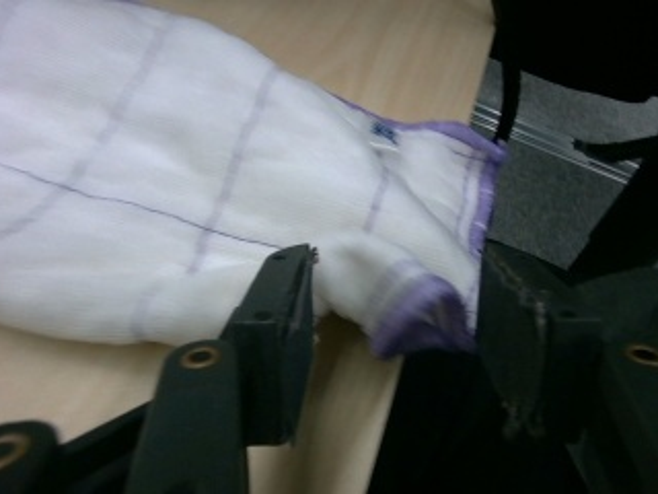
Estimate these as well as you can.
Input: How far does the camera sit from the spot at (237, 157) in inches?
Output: 6.0 inches
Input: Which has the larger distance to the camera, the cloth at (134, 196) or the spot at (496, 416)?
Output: the spot at (496, 416)
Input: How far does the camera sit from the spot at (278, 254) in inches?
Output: 3.8 inches
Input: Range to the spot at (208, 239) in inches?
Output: 4.9 inches
